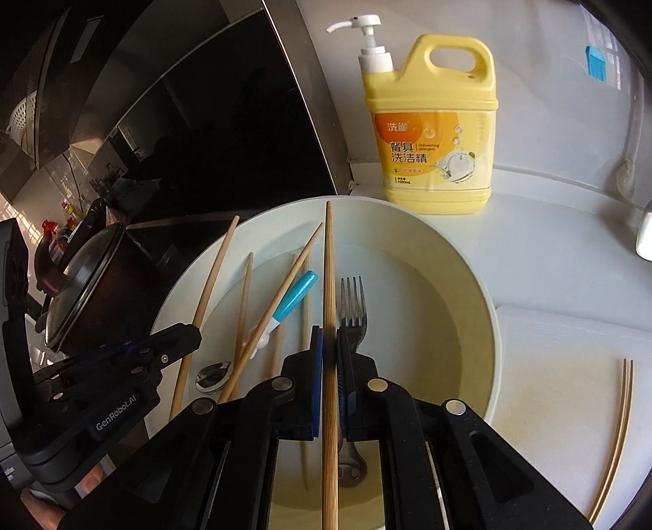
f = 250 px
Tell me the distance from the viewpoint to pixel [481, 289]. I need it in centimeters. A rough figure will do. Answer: The depth is 14 cm.
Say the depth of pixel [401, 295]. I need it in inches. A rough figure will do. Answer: That's 8 in.
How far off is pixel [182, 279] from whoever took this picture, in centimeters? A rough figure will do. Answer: It's 23 cm away.
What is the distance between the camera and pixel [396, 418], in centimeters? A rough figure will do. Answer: The camera is 6 cm from pixel [396, 418].
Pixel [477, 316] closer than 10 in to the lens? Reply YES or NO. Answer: YES
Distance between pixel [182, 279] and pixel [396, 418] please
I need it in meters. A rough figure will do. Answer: Approximately 0.24 m.
